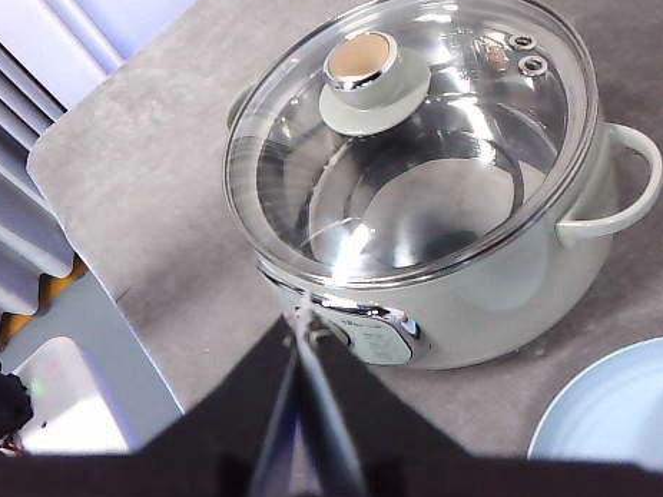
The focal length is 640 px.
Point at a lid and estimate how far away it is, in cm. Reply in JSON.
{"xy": [443, 169], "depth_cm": 51.1}
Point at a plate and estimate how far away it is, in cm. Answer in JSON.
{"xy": [637, 406], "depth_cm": 38.1}
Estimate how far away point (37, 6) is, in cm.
157.8
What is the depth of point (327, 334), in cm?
11.8
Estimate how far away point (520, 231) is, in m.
0.335
